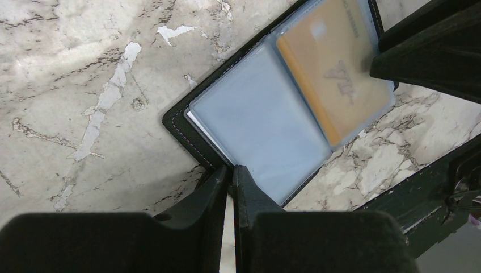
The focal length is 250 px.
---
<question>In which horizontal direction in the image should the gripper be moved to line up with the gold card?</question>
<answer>right</answer>
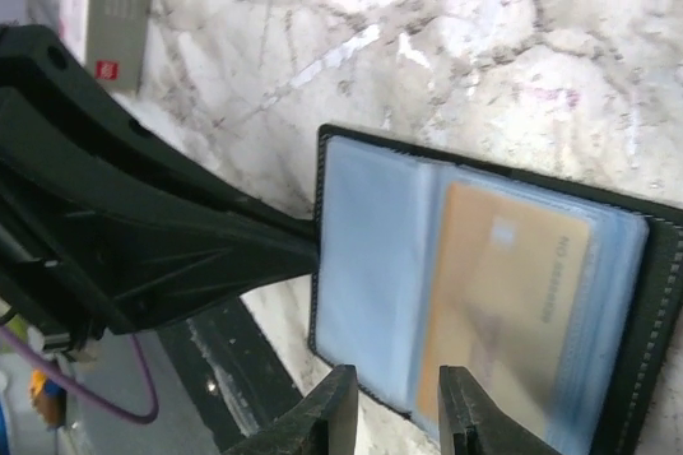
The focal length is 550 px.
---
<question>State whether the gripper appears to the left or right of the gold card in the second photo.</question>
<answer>left</answer>
